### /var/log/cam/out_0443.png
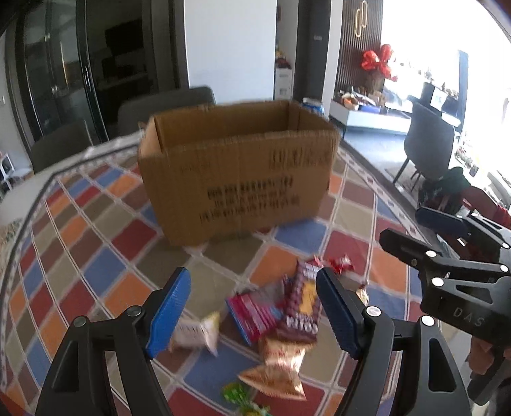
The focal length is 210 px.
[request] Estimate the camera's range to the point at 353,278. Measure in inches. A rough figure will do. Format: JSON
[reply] {"value_in": 10}
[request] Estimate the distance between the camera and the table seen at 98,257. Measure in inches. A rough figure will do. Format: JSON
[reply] {"value_in": 10}
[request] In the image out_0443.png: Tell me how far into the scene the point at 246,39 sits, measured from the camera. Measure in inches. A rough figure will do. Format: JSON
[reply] {"value_in": 40}
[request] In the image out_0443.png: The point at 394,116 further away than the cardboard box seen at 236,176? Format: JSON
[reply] {"value": true}
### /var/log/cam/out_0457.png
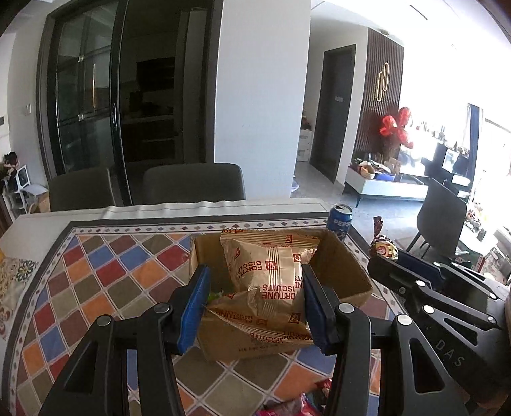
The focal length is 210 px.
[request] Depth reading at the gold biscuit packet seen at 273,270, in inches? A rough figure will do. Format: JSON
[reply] {"value_in": 4}
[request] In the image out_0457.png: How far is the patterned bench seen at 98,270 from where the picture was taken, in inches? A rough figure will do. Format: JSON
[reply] {"value_in": 15}
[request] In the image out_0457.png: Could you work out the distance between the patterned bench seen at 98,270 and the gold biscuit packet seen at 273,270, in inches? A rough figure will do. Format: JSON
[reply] {"value_in": 19}
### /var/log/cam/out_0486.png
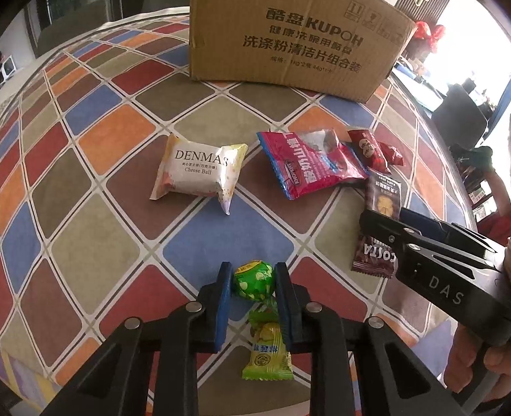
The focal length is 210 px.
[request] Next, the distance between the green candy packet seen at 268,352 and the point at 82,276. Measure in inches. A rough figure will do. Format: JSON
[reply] {"value_in": 5}
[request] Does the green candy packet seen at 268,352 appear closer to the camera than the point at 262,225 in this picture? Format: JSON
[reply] {"value": true}
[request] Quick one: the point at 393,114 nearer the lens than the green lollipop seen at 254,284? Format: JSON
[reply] {"value": false}
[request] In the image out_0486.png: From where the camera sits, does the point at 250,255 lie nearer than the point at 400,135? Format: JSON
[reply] {"value": true}
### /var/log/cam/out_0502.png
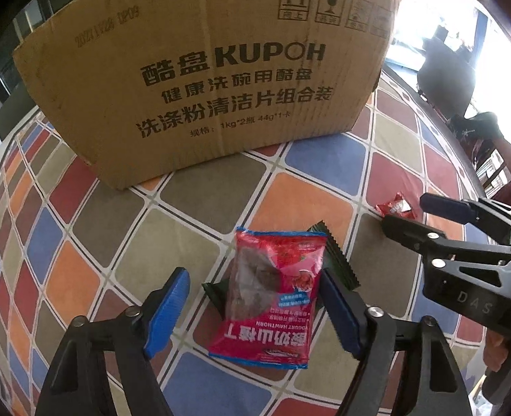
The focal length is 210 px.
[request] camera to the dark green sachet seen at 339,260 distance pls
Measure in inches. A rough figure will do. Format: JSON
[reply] {"value_in": 5}
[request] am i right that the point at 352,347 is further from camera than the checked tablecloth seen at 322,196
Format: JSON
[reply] {"value": false}
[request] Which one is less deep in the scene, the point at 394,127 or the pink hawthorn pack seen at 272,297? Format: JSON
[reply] {"value": "pink hawthorn pack seen at 272,297"}
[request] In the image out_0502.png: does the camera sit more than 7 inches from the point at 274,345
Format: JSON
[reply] {"value": false}
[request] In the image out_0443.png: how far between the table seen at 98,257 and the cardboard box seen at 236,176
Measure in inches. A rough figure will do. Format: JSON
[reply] {"value_in": 10}
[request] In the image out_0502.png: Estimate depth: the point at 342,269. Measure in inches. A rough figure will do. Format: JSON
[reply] {"value_in": 5}
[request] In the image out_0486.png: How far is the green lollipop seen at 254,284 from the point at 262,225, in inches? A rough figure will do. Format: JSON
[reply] {"value_in": 2}
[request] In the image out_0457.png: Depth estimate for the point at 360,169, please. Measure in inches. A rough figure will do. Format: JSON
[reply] {"value_in": 84}
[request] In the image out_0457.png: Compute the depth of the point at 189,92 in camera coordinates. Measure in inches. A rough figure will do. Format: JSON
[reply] {"value_in": 49}
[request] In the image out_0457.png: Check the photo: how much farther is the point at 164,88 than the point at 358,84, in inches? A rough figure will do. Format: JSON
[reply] {"value_in": 27}
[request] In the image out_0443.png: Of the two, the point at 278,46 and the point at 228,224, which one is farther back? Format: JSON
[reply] {"value": "point at 278,46"}
